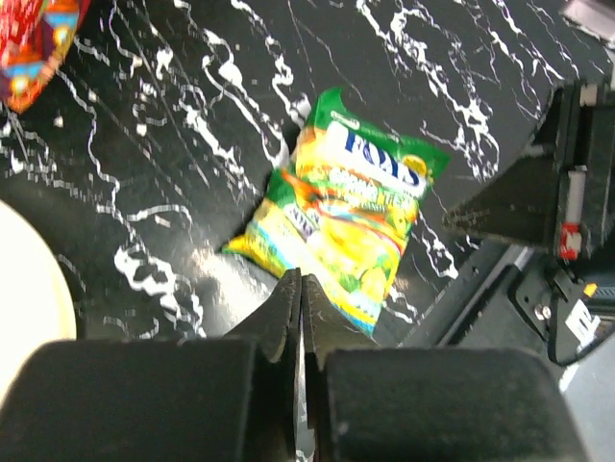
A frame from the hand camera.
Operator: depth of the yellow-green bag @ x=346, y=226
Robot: 273 millimeters
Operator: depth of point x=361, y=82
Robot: 325 millimeters
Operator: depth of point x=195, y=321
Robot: 255 millimeters
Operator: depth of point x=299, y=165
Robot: 269 millimeters
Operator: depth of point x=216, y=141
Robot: 274 millimeters
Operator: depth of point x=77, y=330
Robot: 230 millimeters
